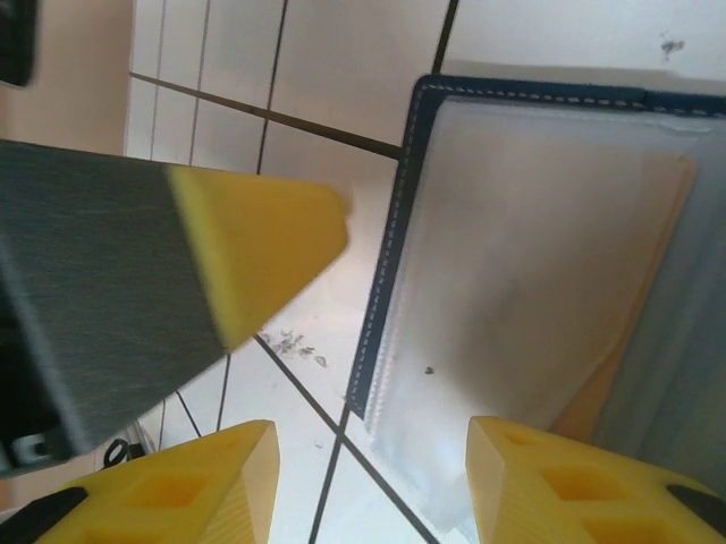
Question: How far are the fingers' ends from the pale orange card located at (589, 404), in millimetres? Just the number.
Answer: 43

